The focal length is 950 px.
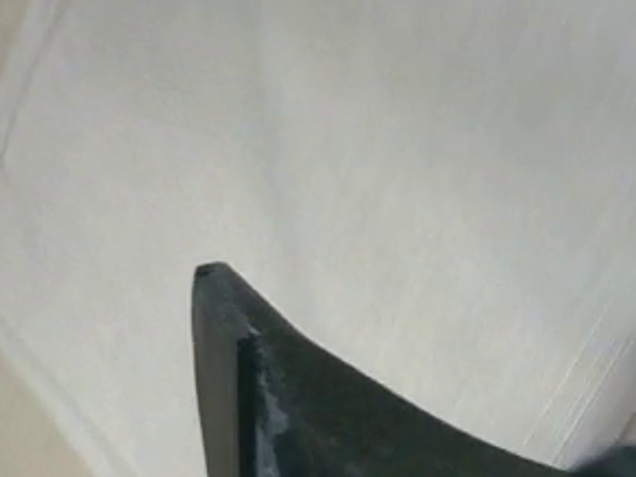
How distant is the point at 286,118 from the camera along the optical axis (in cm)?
27.8

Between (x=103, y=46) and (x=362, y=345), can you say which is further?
(x=103, y=46)

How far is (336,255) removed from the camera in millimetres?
265

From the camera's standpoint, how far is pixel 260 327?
0.374 ft

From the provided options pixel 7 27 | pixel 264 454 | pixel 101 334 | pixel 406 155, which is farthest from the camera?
pixel 7 27

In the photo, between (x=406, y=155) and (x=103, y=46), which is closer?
(x=406, y=155)

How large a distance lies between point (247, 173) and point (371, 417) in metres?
0.199

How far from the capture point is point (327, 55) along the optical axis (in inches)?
10.66

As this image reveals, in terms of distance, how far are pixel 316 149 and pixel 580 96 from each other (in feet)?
0.235

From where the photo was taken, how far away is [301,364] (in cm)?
10.3

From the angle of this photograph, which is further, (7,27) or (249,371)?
(7,27)

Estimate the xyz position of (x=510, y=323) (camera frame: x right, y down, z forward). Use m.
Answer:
(0.043, 0.019, 0.236)

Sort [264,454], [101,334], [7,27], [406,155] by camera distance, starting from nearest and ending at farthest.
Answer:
[264,454]
[406,155]
[101,334]
[7,27]

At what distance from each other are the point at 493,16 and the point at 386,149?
0.042m

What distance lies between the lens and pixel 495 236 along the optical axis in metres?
0.240

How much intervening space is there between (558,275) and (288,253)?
0.075 m

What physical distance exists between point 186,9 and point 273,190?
71 mm

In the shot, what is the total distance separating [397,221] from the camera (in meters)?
0.255

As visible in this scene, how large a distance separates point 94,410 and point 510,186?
0.158 m

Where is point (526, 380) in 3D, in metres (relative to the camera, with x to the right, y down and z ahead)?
(0.045, 0.032, 0.232)

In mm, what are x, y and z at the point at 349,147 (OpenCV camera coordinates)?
(7, -25, 265)

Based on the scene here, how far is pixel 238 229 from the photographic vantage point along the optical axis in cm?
28.5

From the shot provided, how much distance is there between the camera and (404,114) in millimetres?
256
